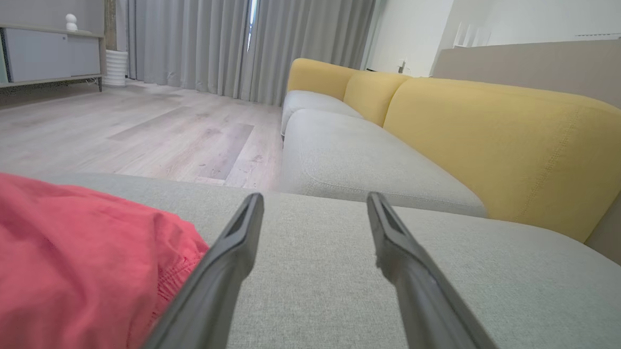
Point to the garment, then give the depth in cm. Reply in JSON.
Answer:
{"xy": [64, 264], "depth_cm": 12.3}

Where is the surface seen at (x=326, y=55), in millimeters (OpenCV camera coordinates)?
(208, -1578, 3446)

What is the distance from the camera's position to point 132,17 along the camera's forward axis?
3.08m

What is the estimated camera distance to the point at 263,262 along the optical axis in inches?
10.71

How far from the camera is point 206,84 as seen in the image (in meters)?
3.44

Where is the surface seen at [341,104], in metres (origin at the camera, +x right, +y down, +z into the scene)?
(0.264, -0.606, 2.243)

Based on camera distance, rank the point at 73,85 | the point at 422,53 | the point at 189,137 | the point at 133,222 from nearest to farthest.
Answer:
1. the point at 133,222
2. the point at 189,137
3. the point at 422,53
4. the point at 73,85

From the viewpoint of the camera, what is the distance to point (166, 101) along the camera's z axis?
8.429 feet

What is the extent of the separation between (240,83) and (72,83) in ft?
5.73

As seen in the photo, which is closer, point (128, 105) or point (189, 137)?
point (189, 137)

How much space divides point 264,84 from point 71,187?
3513 millimetres

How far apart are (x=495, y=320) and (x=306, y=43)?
3.63 metres

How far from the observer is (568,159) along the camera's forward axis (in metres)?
0.62

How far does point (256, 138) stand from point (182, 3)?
2.35m

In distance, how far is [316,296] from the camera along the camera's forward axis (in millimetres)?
244

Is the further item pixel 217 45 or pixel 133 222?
pixel 217 45

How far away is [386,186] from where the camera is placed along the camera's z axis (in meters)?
0.67

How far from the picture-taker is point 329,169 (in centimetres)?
68.4
